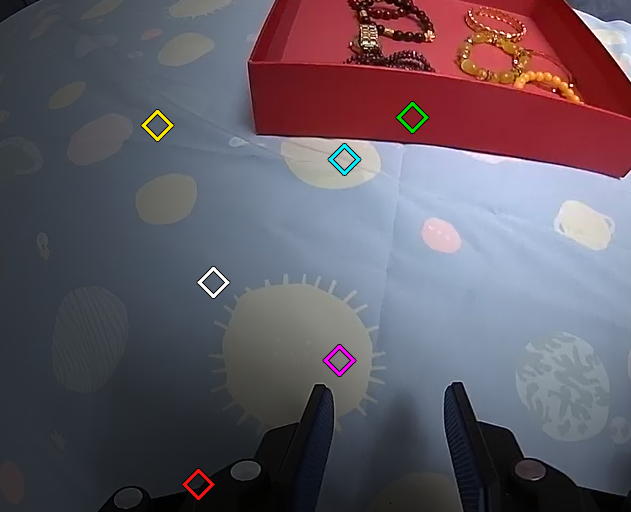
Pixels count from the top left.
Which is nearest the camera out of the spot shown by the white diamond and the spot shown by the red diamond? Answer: The spot shown by the red diamond.
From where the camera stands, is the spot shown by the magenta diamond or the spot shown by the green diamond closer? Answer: The spot shown by the magenta diamond.
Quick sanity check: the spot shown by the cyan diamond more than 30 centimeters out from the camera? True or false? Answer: False.
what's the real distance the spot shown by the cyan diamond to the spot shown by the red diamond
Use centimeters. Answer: About 16.7 centimeters.
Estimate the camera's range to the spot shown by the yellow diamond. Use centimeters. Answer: About 22.7 centimeters.
